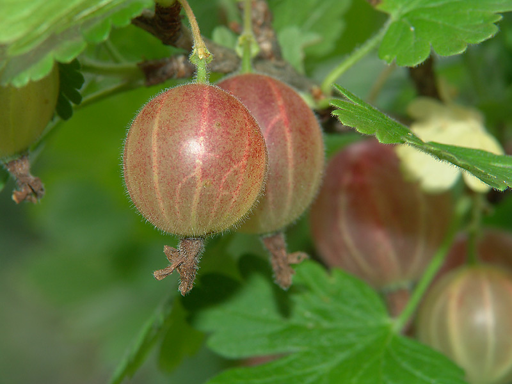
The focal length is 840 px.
Grasp planning: width of the fruit cluster at (x=223, y=164)? In mm, please. No need to be exact. Return JSON.
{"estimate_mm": 25}
Measure how far the fruit cluster at (x=223, y=164) and the ripe gooseberry at (x=283, y=162) are from each other. In mm, please. No need to be exact. Return JSON.
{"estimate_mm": 13}
I'd like the real length of the ripe gooseberry at (x=283, y=162), please. In mm, please. No need to be exact. Return JSON.
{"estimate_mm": 26}
